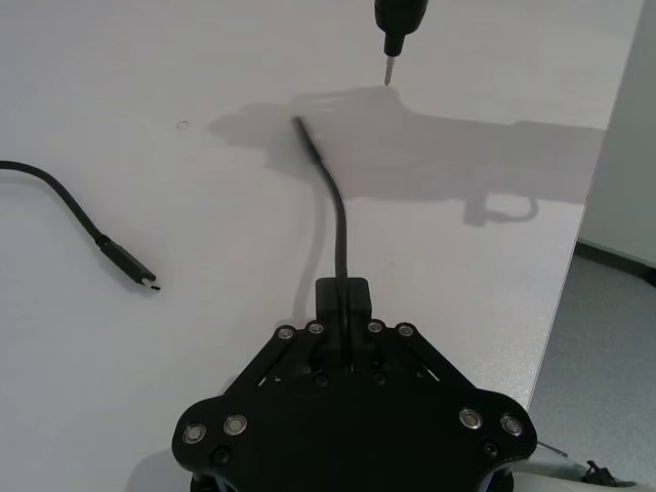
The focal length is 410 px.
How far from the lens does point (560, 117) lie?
26.4cm

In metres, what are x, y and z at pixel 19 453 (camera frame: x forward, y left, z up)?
(0.146, 0.112, -0.075)

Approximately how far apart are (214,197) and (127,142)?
0.08 meters

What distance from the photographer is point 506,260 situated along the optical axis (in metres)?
0.20

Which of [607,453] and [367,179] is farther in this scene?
[607,453]

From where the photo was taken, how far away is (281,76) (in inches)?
11.68

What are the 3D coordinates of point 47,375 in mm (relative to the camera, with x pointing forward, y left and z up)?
(163, 114, -52)

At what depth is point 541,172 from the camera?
0.23 metres

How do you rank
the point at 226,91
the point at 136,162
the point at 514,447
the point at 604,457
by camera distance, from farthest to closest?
the point at 604,457, the point at 226,91, the point at 136,162, the point at 514,447

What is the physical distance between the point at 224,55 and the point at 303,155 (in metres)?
0.14

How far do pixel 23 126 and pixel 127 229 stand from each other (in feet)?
0.42

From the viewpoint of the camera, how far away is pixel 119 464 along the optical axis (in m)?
0.14

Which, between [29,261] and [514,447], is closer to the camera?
[514,447]

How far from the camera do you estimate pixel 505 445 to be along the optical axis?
9.4cm

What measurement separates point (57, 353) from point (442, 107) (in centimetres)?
25.8

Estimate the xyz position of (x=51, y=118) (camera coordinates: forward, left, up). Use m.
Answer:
(0.268, 0.185, 0.087)

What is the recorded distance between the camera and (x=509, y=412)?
0.10 m

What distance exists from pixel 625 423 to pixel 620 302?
0.30 m

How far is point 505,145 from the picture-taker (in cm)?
24.8

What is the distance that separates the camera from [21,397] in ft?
0.52

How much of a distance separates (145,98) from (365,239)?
193mm

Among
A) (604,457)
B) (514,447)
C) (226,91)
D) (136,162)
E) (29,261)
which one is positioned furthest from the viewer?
(604,457)

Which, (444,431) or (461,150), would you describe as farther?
(461,150)
